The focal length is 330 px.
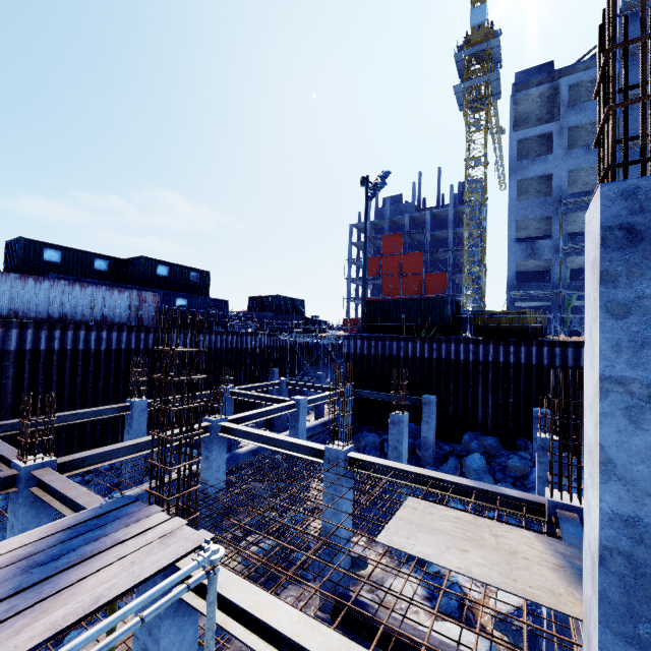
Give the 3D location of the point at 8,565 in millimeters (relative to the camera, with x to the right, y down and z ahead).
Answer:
(-2337, 1767, 2400)

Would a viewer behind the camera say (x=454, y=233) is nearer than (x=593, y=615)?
No

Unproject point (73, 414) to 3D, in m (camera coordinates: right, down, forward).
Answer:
(-9.37, 3.31, 12.12)

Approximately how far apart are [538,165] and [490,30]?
2871 cm

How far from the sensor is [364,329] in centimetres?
2289

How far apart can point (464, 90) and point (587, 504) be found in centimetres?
5693

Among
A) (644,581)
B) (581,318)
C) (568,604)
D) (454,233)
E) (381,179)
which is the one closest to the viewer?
(644,581)

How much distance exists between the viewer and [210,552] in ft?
8.63

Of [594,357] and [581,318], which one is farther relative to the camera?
[581,318]

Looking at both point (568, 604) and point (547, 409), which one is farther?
point (547, 409)

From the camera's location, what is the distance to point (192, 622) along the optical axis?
4.64 meters

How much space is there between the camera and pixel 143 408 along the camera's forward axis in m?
14.1

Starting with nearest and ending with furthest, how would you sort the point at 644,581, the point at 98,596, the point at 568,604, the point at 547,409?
1. the point at 644,581
2. the point at 98,596
3. the point at 568,604
4. the point at 547,409

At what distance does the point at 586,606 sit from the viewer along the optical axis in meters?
2.39

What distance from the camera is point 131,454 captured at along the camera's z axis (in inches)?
356

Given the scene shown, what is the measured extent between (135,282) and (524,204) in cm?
3482

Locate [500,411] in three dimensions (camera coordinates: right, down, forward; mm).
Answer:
(9467, 4638, 17562)

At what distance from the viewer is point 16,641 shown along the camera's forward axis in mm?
1815

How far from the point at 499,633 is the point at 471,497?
3.26m

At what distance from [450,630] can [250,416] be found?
345 inches

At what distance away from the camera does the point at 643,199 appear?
2010mm

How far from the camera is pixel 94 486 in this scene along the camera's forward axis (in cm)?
1449

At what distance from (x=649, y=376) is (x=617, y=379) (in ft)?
0.48
